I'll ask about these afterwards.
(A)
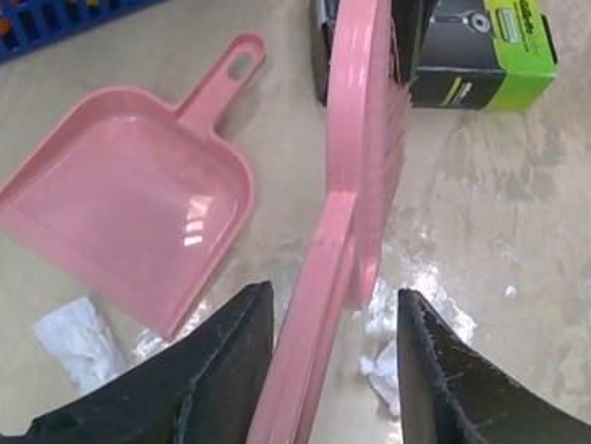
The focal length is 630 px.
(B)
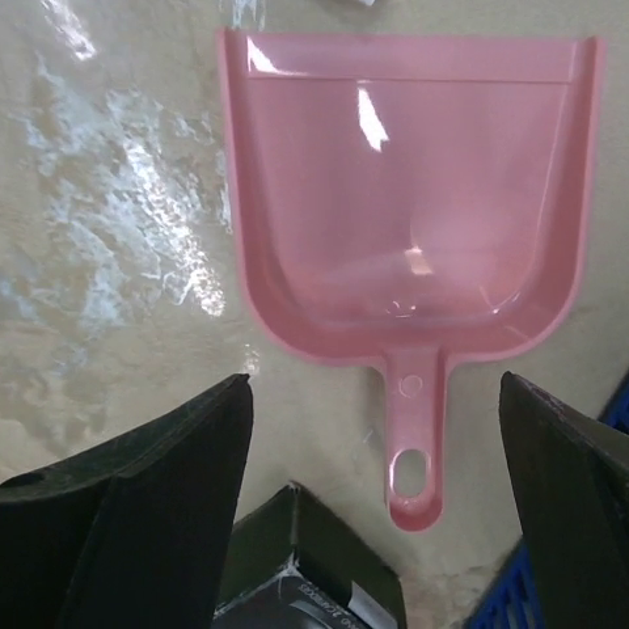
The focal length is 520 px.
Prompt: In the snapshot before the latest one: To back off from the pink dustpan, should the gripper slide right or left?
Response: right

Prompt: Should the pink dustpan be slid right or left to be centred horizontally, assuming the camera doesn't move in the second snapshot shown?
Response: left

